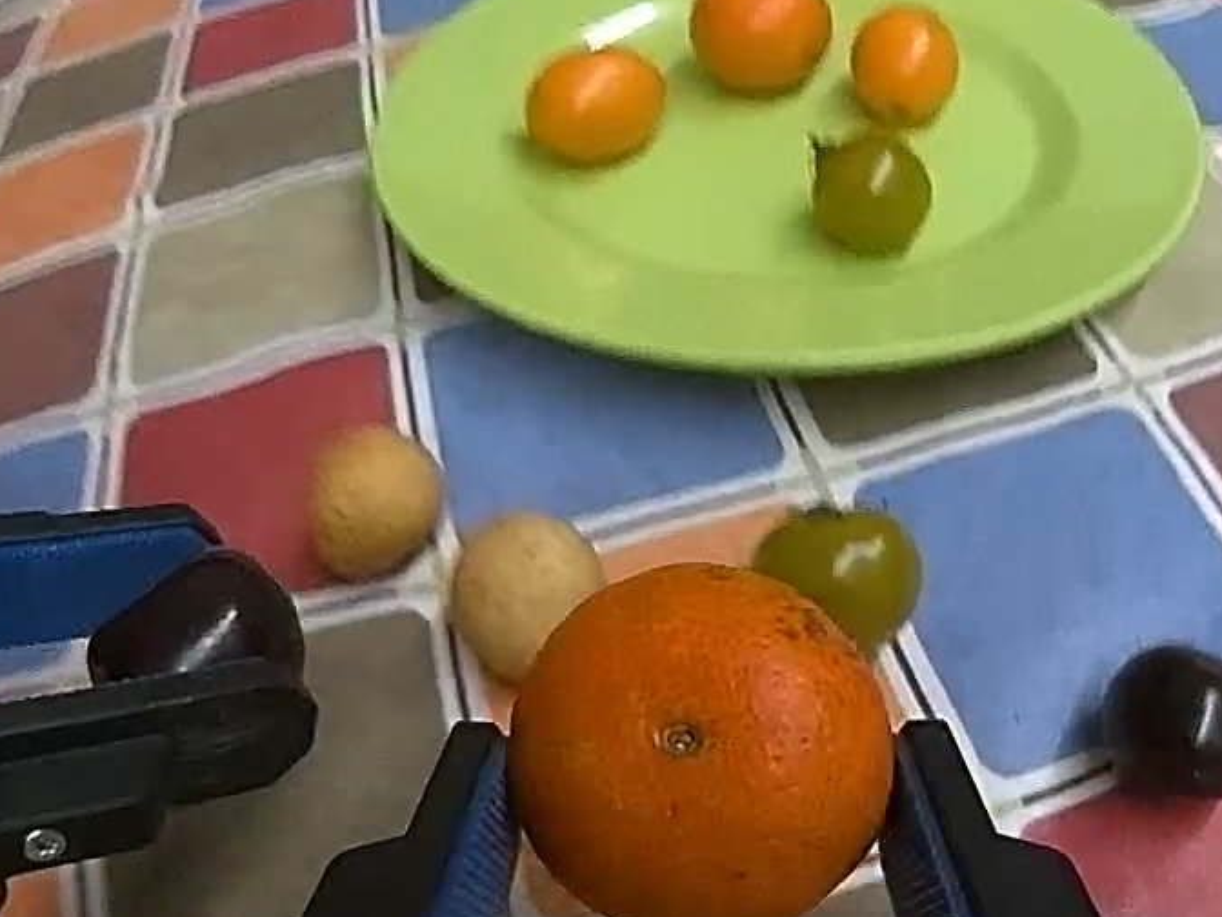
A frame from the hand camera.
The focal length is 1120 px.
Is the large orange at (697, 725) positioned on the right or on the left of the green plate at (1070, 150), as seen in the image?
=> left
For the green fruit at (848, 561) to end up at the green plate at (1070, 150), does it shift right or left?
=> right
To reach the green plate at (1070, 150) in this image, which way should the green fruit at (848, 561) go vertically?
=> up
